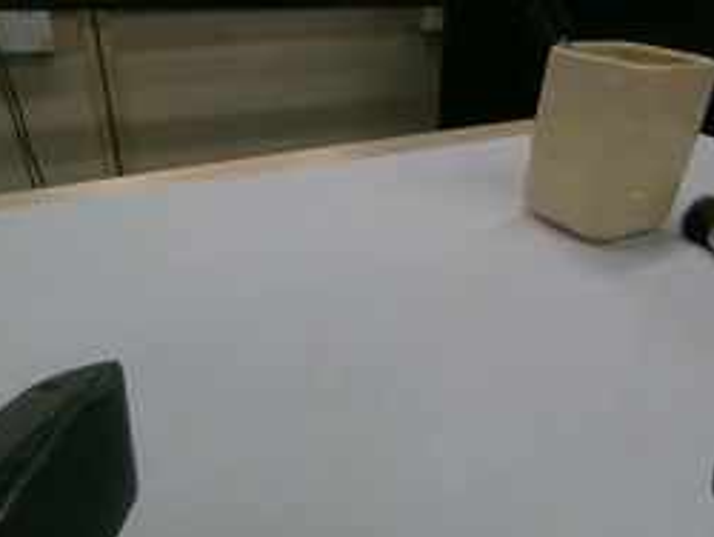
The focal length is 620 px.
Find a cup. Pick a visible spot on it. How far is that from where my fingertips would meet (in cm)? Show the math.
Where the fingertips would meet: at (416, 384), depth ≈ 11.4 cm
Cup: at (626, 92), depth ≈ 34.5 cm
Ahead = object depth − fingertip depth = 34.5 − 11.4 = 23.1 cm
Right of the fingertips ≈ 13.8 cm
Down from the fingertips ≈ -14.8 cm
Total distance = √(ahead² + right² + down²) = √(23.1² + 13.8² + (-14.8)²) = 30.7 cm
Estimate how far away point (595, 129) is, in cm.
36.4
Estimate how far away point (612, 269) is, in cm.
37.2
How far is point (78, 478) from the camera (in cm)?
7.9
